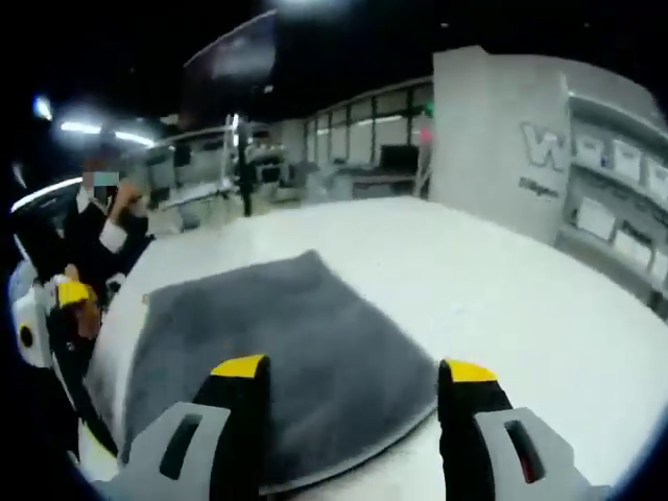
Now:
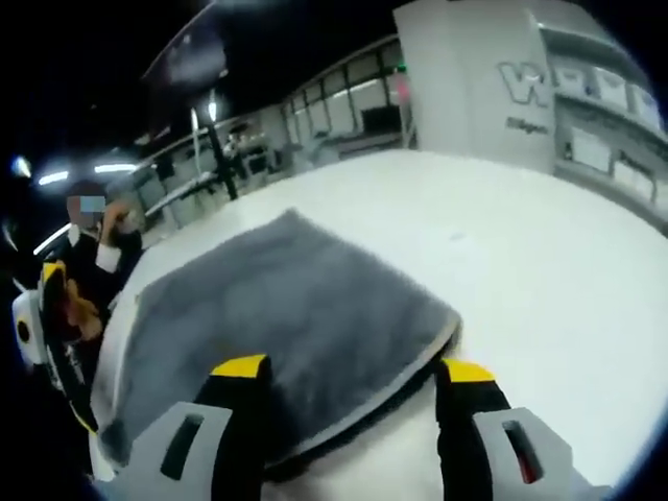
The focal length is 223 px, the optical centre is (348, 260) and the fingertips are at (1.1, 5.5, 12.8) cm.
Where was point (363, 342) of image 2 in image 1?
[367, 399]
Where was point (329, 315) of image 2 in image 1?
[338, 369]
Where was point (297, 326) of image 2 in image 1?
[307, 374]
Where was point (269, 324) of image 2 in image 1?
[280, 365]
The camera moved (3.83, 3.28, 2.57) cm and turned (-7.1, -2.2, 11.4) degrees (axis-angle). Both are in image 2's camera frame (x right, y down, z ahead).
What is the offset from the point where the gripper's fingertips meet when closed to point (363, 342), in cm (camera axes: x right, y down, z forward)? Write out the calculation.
Match in image 1: (367, 399)
Lens distortion: too large to triangulate
Depth ≈ 14.6 cm
Right of the camera ≈ 1.0 cm
Down from the camera ≈ 5.7 cm
From the fingertips = (right, down, depth) - fingertips = (1.0, 5.7, 14.6) - (1.1, 5.5, 12.8) = (-0.1, 0.2, 1.8) cm
Between the fingers? no
